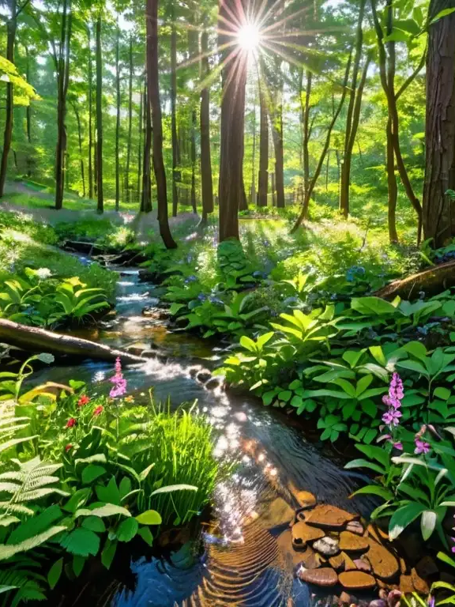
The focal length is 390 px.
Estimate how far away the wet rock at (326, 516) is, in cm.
237.5
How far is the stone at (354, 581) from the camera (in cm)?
193.1
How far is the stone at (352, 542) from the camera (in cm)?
215.8
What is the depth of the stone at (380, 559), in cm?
202.7
